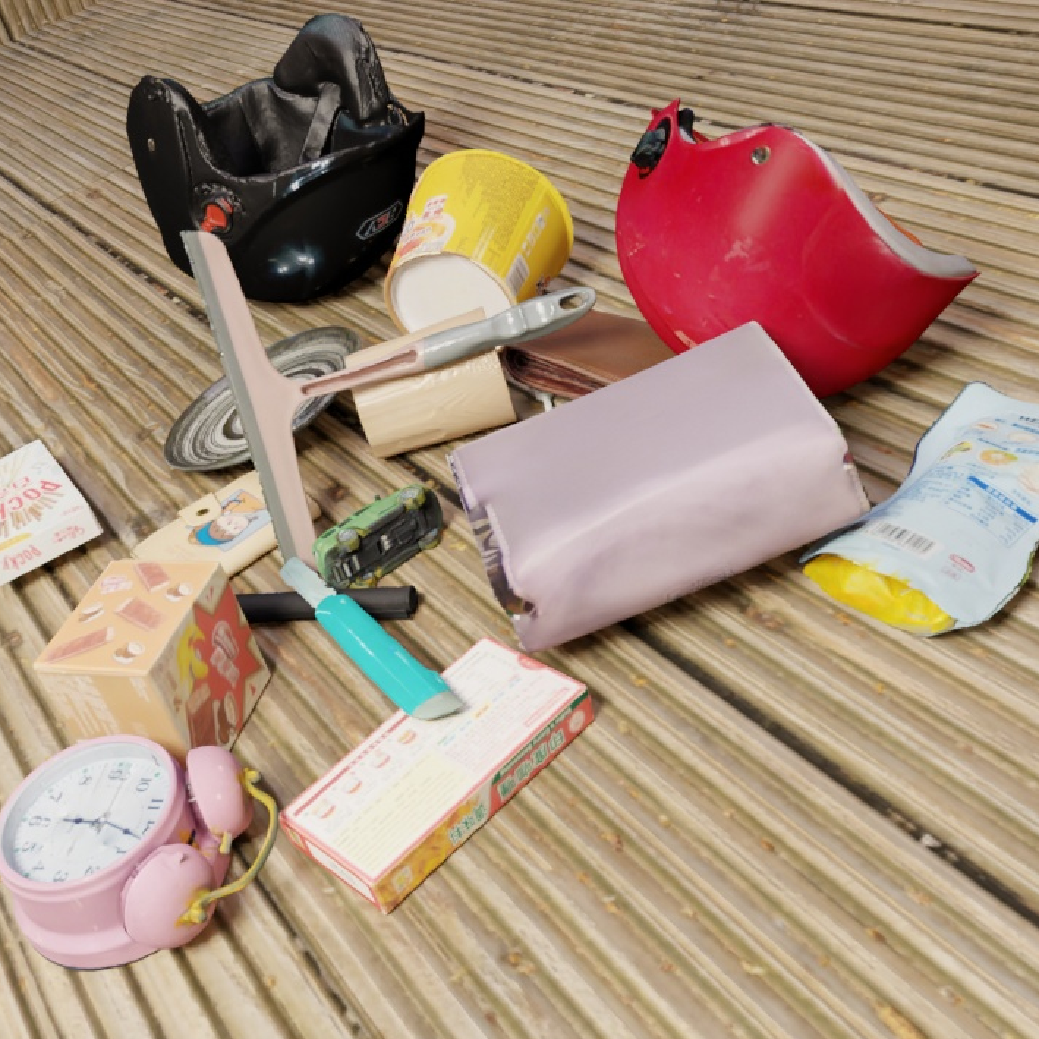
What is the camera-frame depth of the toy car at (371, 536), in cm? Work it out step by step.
Edges: (320, 575), (440, 503)
Actual span across the line of sight ≈ 9.0 cm
Span in the image = sqrt((440 - 320)^2 + (575 - 503)^2) = 140 px
Focal length ≈ 1340 px
Depth = focal length * actual span / span in the image = 1340 * 9.0 / 140 = 86.1 cm
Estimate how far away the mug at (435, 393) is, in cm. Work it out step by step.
Edges: (356, 411), (501, 363)
Actual span across the line of sight ≈ 11.0 cm
Span in the image = sqrt((501 - 356)^2 + (411 - 363)^2) = 153 px
Depth = focal length * actual span / span in the image = 1340 * 11.0 / 153 = 96.3 cm
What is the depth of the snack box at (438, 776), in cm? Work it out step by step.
Edges: (327, 869), (547, 665)
Actual span across the line of sight ≈ 15.5 cm
Span in the image = sqrt((547 - 327)^2 + (869 - 665)^2) = 300 px
Depth = focal length * actual span / span in the image = 1340 * 15.5 / 300 = 69.2 cm
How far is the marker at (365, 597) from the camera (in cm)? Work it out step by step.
Edges: (242, 610), (420, 602)
Actual span across the line of sight ≈ 11.2 cm
Span in the image = sqrt((420 - 242)^2 + (610 - 602)^2) = 178 px
Depth = focal length * actual span / span in the image = 1340 * 11.2 / 178 = 84.3 cm
